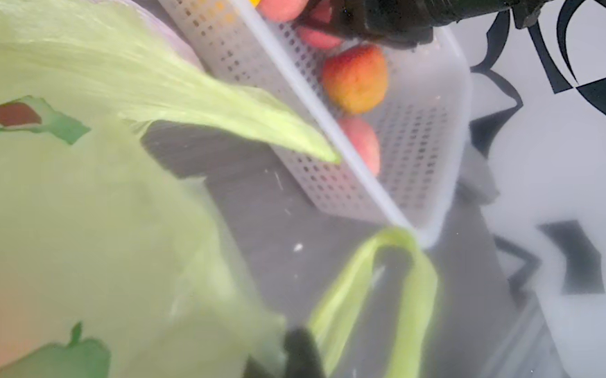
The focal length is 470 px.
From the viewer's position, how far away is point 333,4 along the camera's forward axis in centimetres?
37.9

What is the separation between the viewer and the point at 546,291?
29.68 inches

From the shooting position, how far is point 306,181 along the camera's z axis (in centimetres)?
41.9

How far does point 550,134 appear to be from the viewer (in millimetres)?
687

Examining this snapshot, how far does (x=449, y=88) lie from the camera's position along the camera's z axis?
52.3 cm

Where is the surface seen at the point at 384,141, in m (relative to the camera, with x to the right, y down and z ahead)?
(0.086, -0.051, 0.503)

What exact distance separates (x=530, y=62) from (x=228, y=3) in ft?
1.77

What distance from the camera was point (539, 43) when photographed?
2.167 ft

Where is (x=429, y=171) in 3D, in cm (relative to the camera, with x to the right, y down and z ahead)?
(11.5, -1.9, 44.1)

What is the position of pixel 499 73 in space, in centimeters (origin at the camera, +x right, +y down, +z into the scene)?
(29.6, -16.8, 70.5)

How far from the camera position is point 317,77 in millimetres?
480

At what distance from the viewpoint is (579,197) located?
0.69 meters

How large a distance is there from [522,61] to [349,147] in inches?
18.75

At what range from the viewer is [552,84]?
666 millimetres
